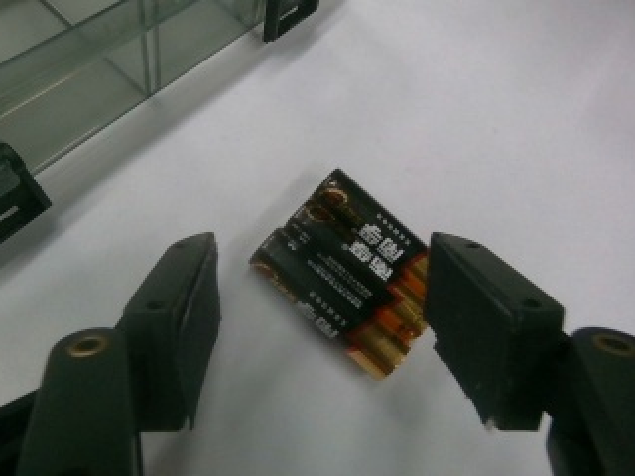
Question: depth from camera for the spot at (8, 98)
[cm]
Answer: 8.4

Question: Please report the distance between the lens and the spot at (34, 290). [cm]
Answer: 10.7

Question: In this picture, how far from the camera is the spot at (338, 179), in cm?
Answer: 13.1

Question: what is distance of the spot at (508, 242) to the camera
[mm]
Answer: 162

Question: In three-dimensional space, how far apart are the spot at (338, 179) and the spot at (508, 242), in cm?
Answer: 7.2

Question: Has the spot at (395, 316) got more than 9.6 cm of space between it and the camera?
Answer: Yes.

